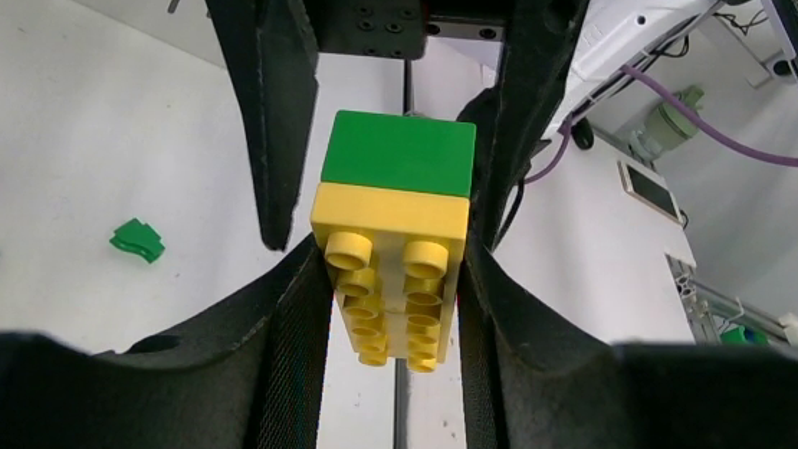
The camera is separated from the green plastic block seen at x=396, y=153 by 0.12 meters.
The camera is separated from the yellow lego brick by 0.12 meters.
